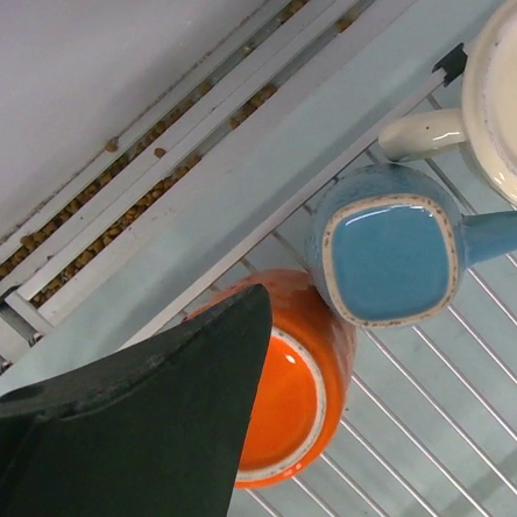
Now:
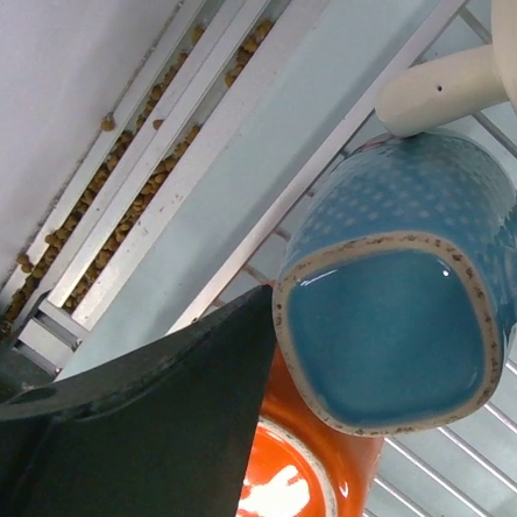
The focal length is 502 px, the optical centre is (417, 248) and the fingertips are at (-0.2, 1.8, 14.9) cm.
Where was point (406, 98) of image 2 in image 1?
[404, 132]
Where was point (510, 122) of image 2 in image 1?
[456, 169]
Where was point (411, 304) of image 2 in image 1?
[408, 240]
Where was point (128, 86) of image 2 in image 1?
[138, 118]
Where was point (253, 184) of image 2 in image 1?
[245, 203]
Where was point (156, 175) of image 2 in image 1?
[154, 190]
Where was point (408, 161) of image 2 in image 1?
[396, 175]
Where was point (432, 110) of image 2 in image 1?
[421, 141]
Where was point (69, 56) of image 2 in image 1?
[107, 88]
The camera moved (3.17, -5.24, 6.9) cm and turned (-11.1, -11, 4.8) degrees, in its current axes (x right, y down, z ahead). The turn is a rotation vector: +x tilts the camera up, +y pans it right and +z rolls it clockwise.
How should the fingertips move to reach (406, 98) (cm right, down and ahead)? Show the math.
Match in image 1: (404, 132)
Lens distortion: small
Without the rotation = (404, 132) rotated by (11.1, 11, -4.8) degrees = (489, 18)
Shift in x = 489 - 406 = 83 px
Pixels from centre = 489 - 417 = 72 px
Depth = (focal length * move right - pixels from centre * move ahead) / shift = (502 * 3.17 - 72 * 6.9) / 83 = (1591.34 - 496.8) / 83 = 1094.54 / 83 = 13.2 cm
Right of the camera = (x - centre x) * depth / focal length = (406 - 417) * 13.2 / 502 = -0.3 cm
Down from the camera = (y - centre y) * depth / focal length = (98 - 248) * 13.2 / 502 = -3.9 cm
From the fingertips = (right, down, depth) - fingertips = (-0.3, -3.9, 13.2) - (-0.2, 1.8, 14.9) = (-0.1, -5.7, -1.7) cm
Between the fingers? no
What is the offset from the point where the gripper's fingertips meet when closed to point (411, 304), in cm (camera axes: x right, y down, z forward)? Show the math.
Match in image 1: (408, 240)
Lens distortion: small
Without the rotation = (408, 240) rotated by (11.1, 11, -4.8) degrees = (501, 137)
Shift in y = 137 - 304 = -167 px
Pixels from centre = 137 - 248 = -111 px
Depth = (focal length * move down - pixels from centre * move ahead) / shift = (502 * (-5.24) - (-111) * 6.9) / (-167) = (-2630.48 - (-765.9)) / (-167) = -1864.58 / (-167) = 11.2 cm
Right of the camera = (x - centre x) * depth / focal length = (411 - 417) * 11.2 / 502 = -0.1 cm
Down from the camera = (y - centre y) * depth / focal length = (304 - 248) * 11.2 / 502 = 1.2 cm
From the fingertips = (right, down, depth) - fingertips = (-0.1, 1.2, 11.2) - (-0.2, 1.8, 14.9) = (0.1, -0.6, -3.7) cm
Between the fingers? no
